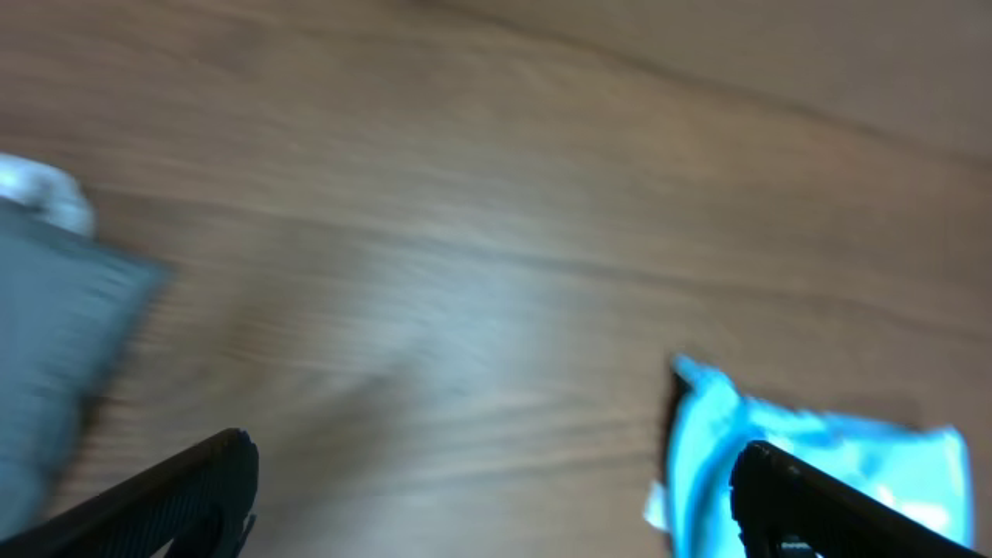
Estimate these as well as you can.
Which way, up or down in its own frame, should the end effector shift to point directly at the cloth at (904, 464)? down
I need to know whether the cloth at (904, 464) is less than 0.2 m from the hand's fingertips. no
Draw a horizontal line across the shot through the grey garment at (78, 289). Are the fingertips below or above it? below
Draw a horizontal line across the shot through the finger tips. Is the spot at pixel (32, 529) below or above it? below
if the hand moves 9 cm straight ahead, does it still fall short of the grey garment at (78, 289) yes
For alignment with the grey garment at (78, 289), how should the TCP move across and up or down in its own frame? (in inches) left: 7.2 in, then down: 1.1 in
